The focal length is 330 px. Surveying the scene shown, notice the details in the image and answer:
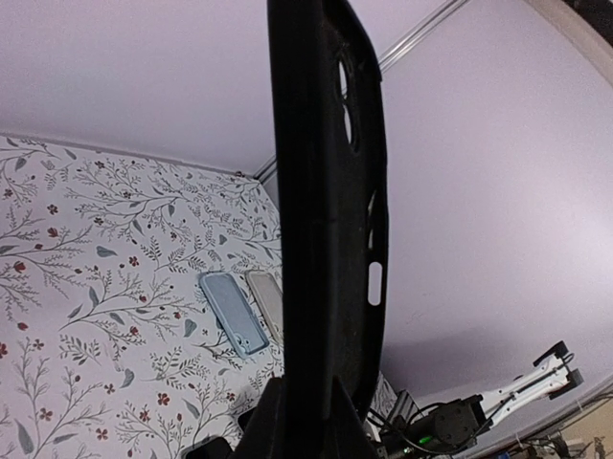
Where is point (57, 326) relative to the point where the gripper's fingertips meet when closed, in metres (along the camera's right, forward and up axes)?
(-0.274, 0.188, -0.062)

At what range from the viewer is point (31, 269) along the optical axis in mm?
290

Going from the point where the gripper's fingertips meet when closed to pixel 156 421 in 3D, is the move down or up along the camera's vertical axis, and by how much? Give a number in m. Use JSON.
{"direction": "down", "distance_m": 0.173}

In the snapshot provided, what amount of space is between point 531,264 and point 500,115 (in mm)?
361

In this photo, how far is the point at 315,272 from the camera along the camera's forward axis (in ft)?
0.20

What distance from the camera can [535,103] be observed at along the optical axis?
613 millimetres

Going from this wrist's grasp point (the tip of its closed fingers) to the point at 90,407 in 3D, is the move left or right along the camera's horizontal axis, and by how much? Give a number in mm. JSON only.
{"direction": "left", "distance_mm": 223}

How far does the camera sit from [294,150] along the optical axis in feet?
0.20

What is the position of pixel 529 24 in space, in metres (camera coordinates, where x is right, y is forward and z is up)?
(0.590, 0.601, 0.526)

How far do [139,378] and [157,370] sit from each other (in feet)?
0.09

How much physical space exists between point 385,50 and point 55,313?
88.7cm

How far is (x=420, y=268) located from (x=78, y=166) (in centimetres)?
74.8

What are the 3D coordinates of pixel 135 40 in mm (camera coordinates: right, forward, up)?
(-254, 395, 279)

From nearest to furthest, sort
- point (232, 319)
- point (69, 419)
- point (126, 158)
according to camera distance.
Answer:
point (69, 419) → point (232, 319) → point (126, 158)

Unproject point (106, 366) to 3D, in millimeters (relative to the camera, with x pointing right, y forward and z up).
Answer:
(-223, 300, -161)

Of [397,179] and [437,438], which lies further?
[397,179]

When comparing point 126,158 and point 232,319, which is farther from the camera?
point 126,158

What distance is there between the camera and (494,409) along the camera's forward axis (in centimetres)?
38.7

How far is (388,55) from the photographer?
2.533ft

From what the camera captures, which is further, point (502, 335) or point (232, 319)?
point (502, 335)

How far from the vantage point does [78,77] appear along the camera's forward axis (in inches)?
15.04

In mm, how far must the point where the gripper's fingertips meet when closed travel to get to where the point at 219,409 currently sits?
360

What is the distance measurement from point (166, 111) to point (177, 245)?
25.9cm

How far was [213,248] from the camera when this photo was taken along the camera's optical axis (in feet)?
1.93

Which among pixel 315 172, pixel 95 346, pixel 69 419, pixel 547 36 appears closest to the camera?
pixel 315 172

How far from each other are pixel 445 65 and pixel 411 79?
0.10m

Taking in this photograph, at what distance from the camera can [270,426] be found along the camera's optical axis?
0.213ft
